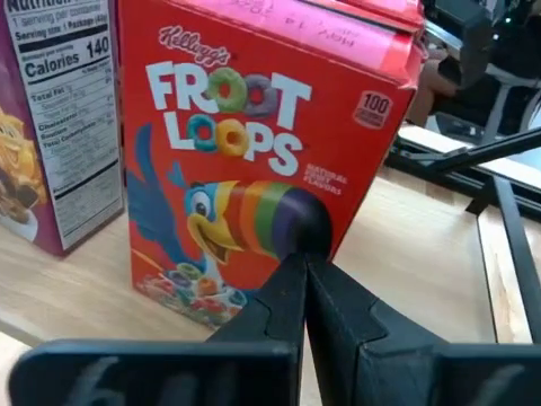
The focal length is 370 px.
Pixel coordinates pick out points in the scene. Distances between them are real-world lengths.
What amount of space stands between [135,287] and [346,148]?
117 mm

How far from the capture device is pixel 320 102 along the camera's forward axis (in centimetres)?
8.3

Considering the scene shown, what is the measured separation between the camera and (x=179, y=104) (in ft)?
0.32

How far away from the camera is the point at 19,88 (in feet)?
0.36

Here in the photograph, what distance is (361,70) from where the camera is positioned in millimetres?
76

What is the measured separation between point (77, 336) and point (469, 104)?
1739mm

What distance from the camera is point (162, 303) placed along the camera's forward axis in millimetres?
159

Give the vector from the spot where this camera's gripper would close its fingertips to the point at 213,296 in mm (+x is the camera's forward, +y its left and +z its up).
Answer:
(31, 33, -16)

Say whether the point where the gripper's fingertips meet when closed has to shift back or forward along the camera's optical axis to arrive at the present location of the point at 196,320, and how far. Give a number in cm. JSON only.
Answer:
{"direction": "forward", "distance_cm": 4.7}

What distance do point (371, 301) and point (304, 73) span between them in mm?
50

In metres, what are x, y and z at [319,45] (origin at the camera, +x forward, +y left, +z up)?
(0.078, -0.010, 0.033)

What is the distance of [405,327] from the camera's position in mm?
63

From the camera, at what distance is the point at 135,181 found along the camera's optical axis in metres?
0.12

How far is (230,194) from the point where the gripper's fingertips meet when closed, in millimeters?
32

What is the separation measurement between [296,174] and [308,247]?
23mm

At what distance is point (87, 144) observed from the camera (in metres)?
0.14

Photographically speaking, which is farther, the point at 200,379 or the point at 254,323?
the point at 254,323

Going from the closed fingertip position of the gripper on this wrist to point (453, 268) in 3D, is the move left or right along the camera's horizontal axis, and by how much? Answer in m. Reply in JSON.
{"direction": "right", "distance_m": 0.104}

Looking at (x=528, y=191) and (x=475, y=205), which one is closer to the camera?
(x=475, y=205)

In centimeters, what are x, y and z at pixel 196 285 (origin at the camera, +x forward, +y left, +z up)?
(14.1, 2.9, -3.2)

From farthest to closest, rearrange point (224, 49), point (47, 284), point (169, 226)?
point (47, 284) → point (169, 226) → point (224, 49)

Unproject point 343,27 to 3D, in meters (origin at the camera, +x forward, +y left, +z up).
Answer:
(0.081, -0.016, 0.039)

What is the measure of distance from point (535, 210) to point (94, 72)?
24.42 inches

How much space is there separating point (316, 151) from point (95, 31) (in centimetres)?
9.2

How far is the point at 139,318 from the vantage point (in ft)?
0.51

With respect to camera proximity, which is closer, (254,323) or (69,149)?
(254,323)

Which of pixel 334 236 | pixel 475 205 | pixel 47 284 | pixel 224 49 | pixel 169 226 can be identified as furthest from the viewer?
pixel 475 205
